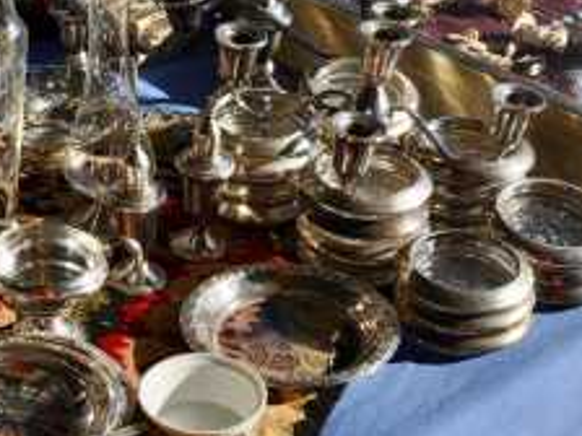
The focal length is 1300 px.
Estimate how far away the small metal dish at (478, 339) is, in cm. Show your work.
Endpoints: (406, 337), (531, 326)
Actual span ≈ 10.2 cm
Apparent span = sqrt((531 - 406)^2 + (337 - 326)^2) = 125 px
Depth = focal length * actual span / apparent span = 1300 * 10.2 / 125 = 106.1 cm
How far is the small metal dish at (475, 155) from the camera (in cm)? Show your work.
Endpoints: (415, 143), (536, 157)
Actual span ≈ 11.2 cm
Apparent span = sqrt((536 - 415)^2 + (157 - 143)^2) = 122 px
Depth = focal length * actual span / apparent span = 1300 * 11.2 / 122 = 119.3 cm
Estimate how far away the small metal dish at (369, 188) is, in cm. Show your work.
Endpoints: (305, 192), (431, 178)
Actual span ≈ 10.9 cm
Apparent span = sqrt((431 - 305)^2 + (192 - 178)^2) = 127 px
Depth = focal length * actual span / apparent span = 1300 * 10.9 / 127 = 111.6 cm
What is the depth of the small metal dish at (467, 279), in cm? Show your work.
Endpoints: (403, 262), (534, 288)
Actual span ≈ 11.2 cm
Apparent span = sqrt((534 - 403)^2 + (288 - 262)^2) = 134 px
Depth = focal length * actual span / apparent span = 1300 * 11.2 / 134 = 108.7 cm
